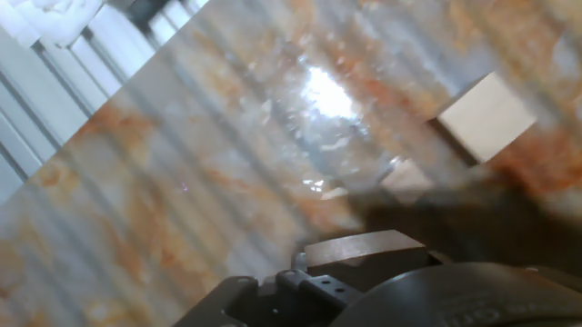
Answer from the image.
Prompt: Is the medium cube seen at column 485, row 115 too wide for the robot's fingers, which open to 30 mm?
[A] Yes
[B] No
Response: A

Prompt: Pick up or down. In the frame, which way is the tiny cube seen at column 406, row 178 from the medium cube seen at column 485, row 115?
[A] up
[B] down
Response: B

